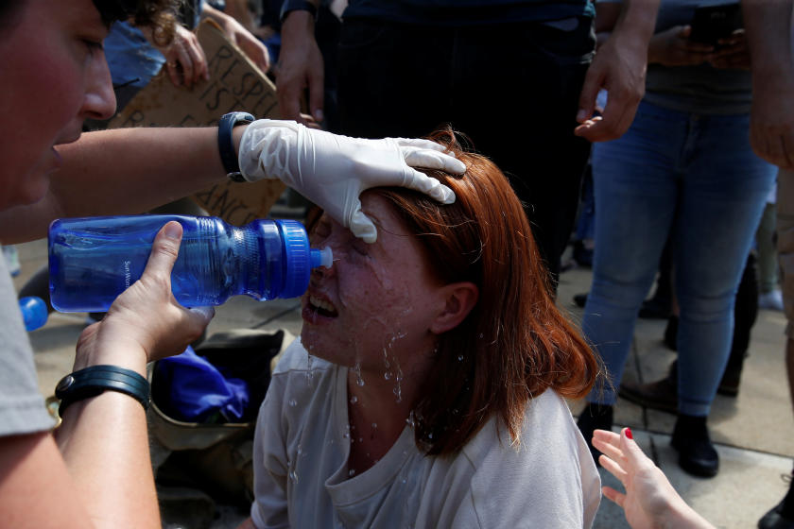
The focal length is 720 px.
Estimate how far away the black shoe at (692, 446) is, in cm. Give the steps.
Edge pixels: (683, 414), (704, 479)
Actual size across the line of sight ≈ 10.0 cm
Size in pixels = √((704 - 683)² + (479 - 414)²) = 68 px
Distance = focal length · actual size / size in pixels = 720 · 10.0 / 68 = 105.9 cm
